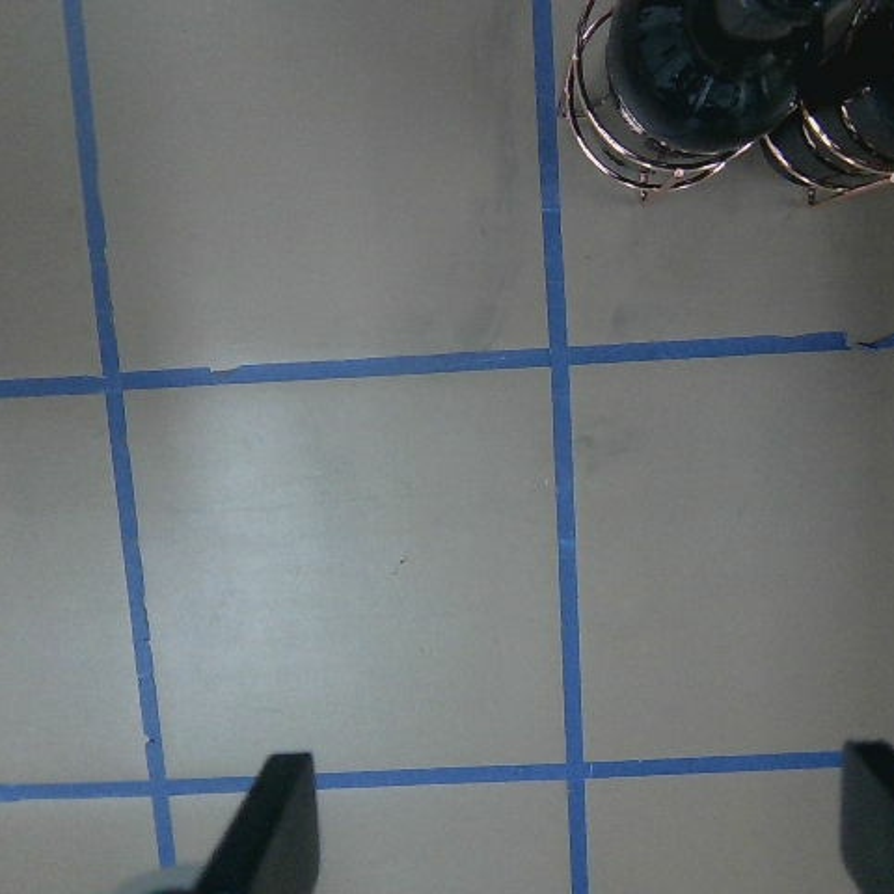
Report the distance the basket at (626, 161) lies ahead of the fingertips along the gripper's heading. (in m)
0.304 m from the fingertips.
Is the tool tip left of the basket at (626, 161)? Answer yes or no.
yes
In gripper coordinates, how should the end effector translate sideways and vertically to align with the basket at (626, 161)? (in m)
It's 0.048 m right and 0.180 m up in the gripper's frame.
